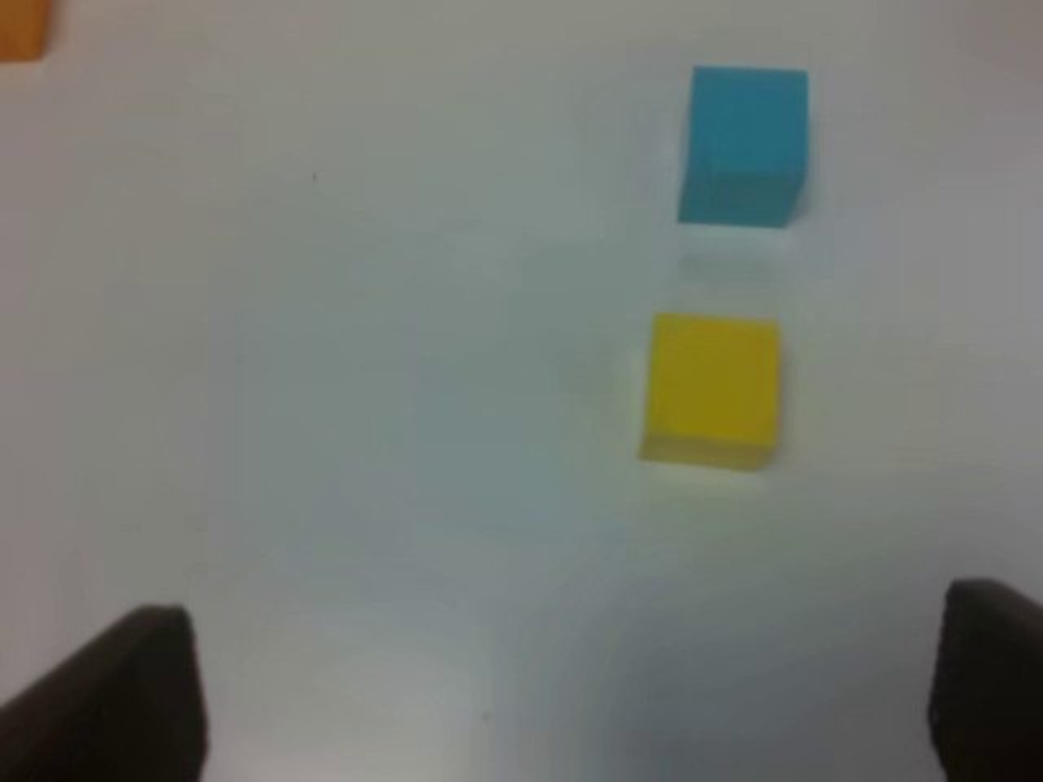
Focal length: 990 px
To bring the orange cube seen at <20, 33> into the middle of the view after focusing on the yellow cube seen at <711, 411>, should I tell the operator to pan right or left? left
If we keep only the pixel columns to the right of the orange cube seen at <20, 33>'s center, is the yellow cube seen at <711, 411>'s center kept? yes
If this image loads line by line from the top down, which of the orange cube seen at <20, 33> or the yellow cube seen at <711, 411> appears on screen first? the orange cube
